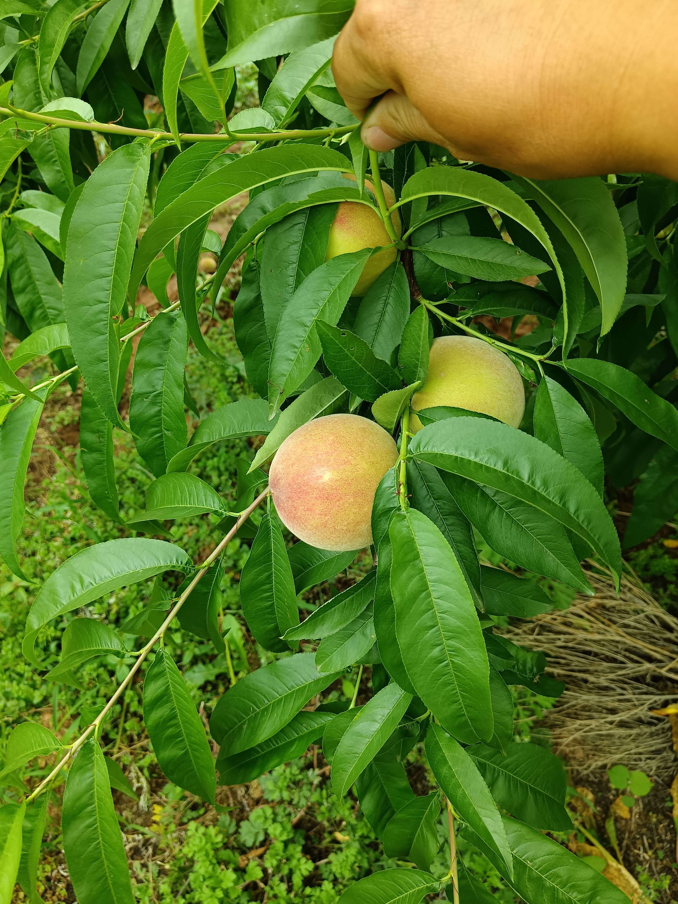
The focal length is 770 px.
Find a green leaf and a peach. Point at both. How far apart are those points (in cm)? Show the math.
Green leaf: at (104, 266), depth ~ 32.9 cm
Peach: at (332, 479), depth ~ 35.7 cm
Offset in the image plane ~ 13.3 cm
Depth offset = 35.7 - 32.9 = 2.8 cm
Straight-line distance = sqrt(offset in the image plane**2 + depth offset**2) = sqrt(13.3**2 + 2.8**2) = 13.6 cm
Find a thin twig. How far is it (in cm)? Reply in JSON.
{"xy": [148, 646], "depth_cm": 40.7}
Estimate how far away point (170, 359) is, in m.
0.43
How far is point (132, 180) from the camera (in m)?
0.33
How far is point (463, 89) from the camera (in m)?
0.27
